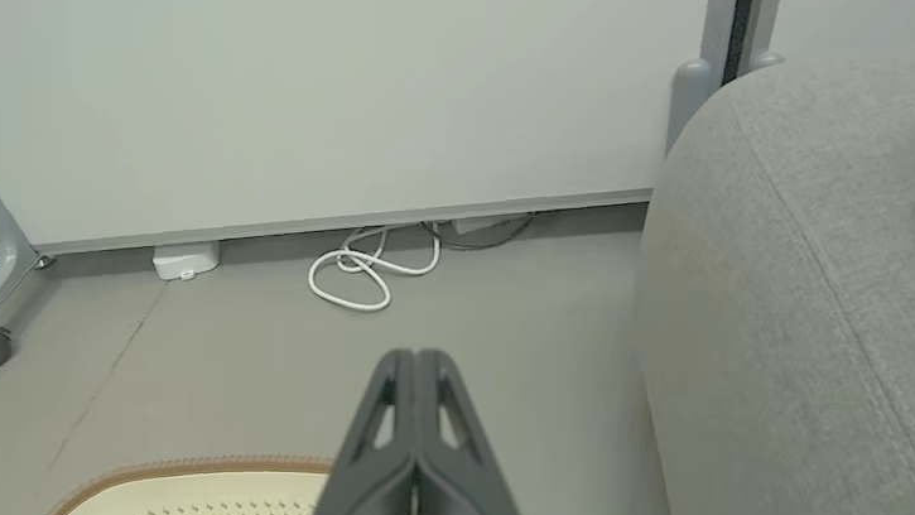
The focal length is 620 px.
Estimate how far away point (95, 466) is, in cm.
69.5
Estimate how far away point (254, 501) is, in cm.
49.0
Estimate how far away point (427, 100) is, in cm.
73.3
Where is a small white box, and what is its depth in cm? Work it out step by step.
Position in the image: (181, 260)
Endpoints: (154, 264), (218, 259)
Apparent size = √((218 - 154)² + (264 - 259)²) = 64 px
Real size ≈ 9.5 cm
Distance from the camera = focal length × real size / apparent size = 620 × 9.5 / 64 = 92.0 cm
